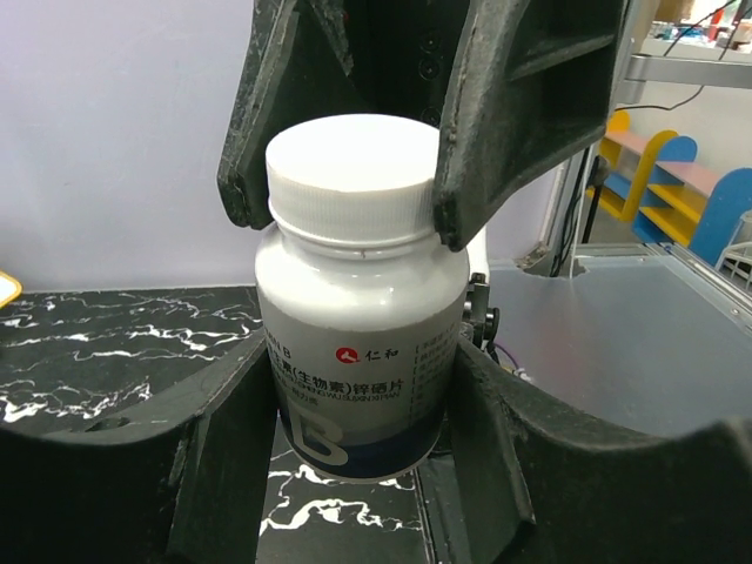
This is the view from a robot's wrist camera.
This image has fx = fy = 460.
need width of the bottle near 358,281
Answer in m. 0.046 metres.
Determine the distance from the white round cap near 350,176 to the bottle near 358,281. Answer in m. 0.020 metres.
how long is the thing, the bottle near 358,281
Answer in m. 0.094 metres.
